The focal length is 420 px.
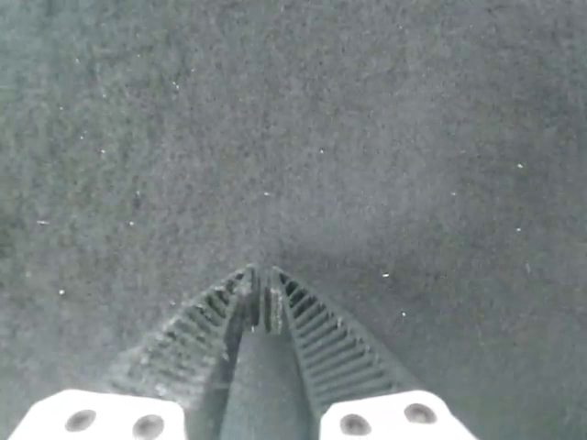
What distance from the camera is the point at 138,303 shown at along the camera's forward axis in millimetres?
134

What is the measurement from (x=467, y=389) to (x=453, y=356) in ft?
0.037

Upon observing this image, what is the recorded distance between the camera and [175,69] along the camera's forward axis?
0.137 m

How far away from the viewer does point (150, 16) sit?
0.137m

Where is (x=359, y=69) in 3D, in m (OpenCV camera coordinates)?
(0.024, -0.049, 0.139)

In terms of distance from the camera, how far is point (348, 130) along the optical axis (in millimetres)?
138

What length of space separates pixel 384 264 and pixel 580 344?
6.9 cm

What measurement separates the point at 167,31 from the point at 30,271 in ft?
0.294

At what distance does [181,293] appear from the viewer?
13.5cm

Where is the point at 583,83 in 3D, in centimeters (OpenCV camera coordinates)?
(10.0, -4.5, 14.0)

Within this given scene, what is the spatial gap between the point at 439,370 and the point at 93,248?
11.9cm

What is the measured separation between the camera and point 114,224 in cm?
13.5

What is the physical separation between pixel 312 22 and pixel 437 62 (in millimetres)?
44

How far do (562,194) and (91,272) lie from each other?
0.156m

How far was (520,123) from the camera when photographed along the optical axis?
5.48 inches

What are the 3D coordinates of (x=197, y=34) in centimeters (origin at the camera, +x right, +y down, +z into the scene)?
(-3.0, -6.0, 13.8)

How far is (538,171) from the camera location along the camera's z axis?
0.455 ft

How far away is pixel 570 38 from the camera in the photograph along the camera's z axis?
14.2 cm
